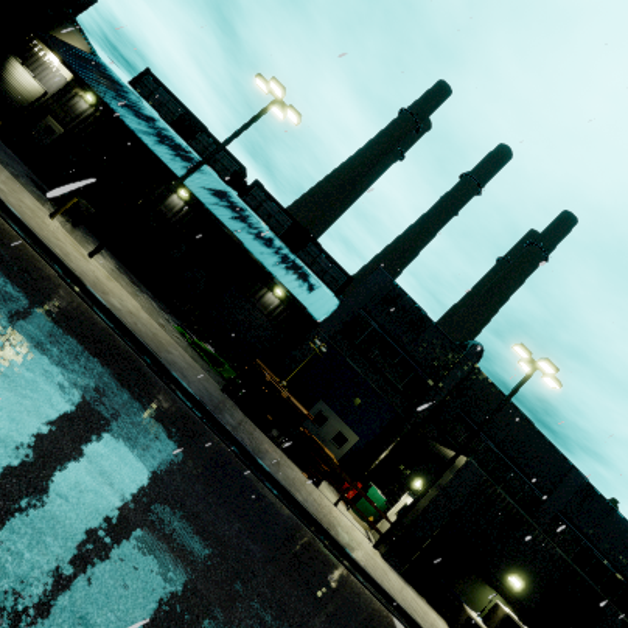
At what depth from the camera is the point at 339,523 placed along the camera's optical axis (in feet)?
57.1

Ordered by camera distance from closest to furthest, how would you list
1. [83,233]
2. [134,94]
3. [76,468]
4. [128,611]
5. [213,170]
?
[128,611], [76,468], [83,233], [134,94], [213,170]

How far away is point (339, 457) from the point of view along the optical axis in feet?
89.2

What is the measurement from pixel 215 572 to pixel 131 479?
1838mm

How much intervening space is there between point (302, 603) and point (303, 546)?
325cm

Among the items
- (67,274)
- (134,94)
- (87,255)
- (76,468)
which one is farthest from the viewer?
(134,94)

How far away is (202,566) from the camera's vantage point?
7327mm

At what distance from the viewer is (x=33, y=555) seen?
4.86 m

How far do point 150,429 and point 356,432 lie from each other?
60.4 ft

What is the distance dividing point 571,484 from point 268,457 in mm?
20102

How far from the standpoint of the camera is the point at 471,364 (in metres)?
26.7

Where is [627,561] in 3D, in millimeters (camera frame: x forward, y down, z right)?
(27175, 14185, 18009)

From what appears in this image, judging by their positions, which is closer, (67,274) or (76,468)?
(76,468)

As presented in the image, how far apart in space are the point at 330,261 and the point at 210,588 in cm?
3278

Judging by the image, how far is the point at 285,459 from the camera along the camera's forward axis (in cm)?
1895

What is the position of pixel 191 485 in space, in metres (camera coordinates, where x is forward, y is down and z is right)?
(9.61, 3.18, -2.21)

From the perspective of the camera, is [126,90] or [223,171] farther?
[223,171]

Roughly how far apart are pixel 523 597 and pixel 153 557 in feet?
59.3

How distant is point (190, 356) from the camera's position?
21.5m

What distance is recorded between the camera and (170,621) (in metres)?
5.68

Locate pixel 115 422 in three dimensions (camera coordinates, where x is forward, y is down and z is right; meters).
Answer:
(9.14, 1.87, -3.40)

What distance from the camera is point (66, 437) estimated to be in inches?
284
